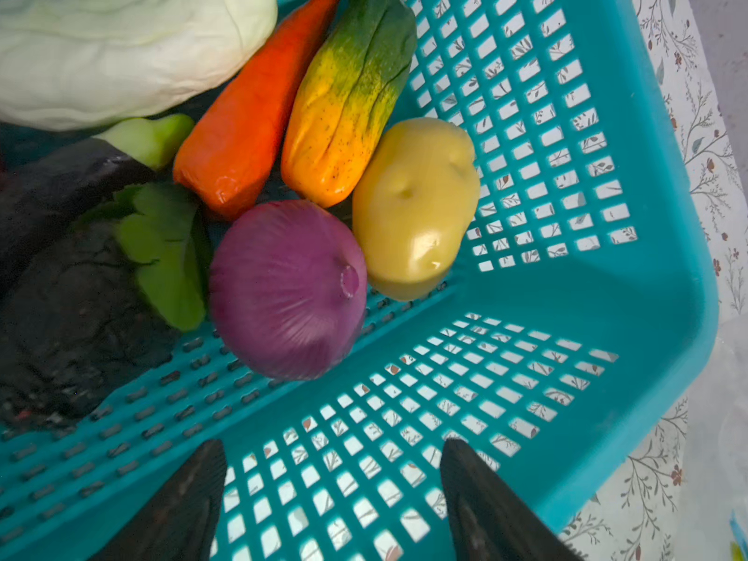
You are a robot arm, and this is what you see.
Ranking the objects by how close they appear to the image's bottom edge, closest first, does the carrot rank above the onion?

no

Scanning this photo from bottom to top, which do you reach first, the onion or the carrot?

the onion

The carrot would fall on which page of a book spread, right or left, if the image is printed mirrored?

right

